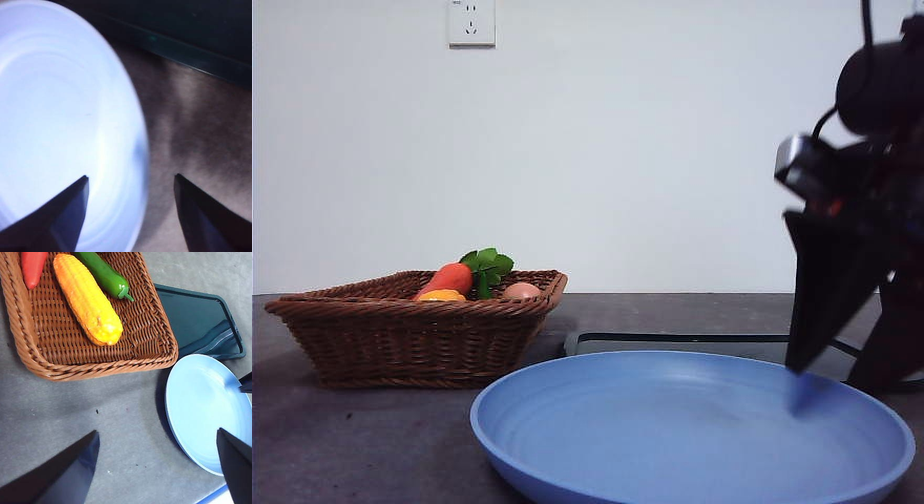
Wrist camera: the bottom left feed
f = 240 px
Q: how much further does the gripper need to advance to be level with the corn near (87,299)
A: Around 20.2 cm.
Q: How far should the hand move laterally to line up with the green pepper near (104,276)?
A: Left by 7.9 cm.
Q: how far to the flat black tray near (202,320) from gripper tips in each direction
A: Right by 9.3 cm, then up by 0.8 cm, then forward by 41.8 cm.
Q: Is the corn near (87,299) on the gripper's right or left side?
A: Left.
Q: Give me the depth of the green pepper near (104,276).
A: Around 34.7 cm.
